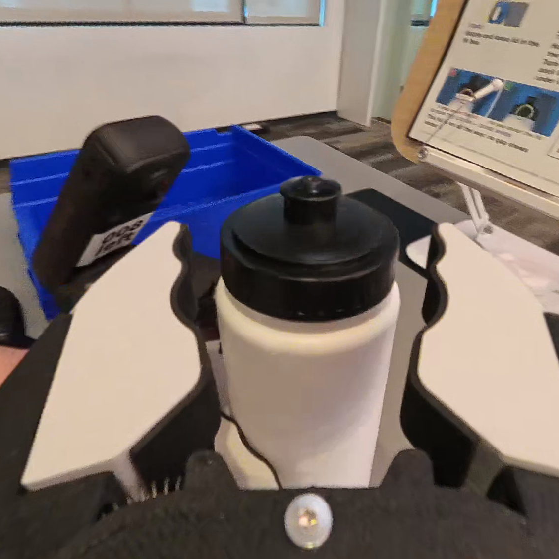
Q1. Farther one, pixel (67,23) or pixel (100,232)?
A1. pixel (67,23)

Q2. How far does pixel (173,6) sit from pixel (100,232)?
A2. 3.03 m

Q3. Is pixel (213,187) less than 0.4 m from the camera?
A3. no

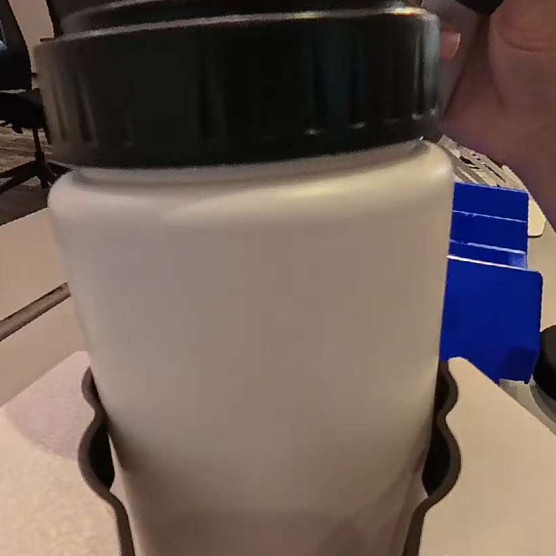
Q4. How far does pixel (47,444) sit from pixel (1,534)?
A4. 0.02 m

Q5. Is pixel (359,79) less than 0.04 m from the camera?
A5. no

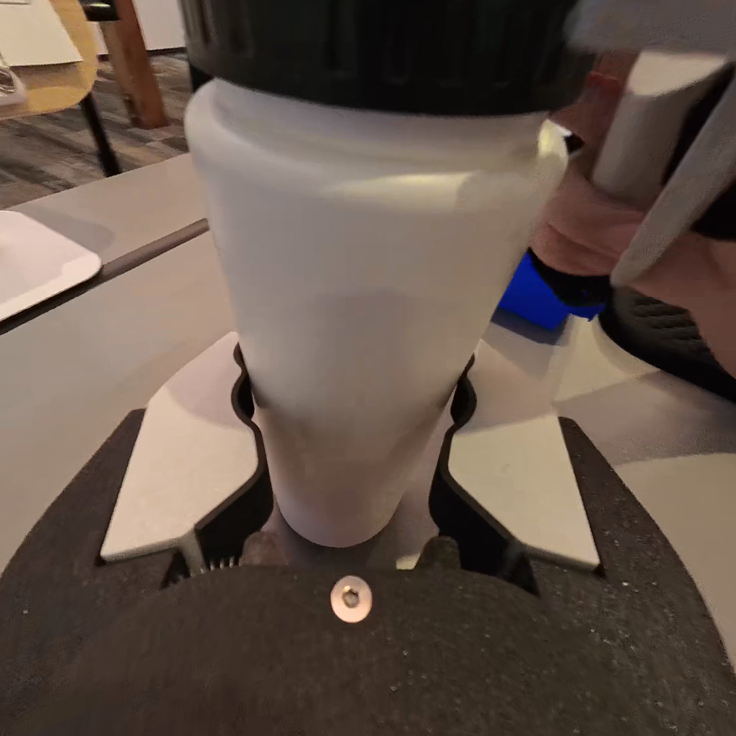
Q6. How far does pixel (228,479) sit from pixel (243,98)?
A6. 0.07 m

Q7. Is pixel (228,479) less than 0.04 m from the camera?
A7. no

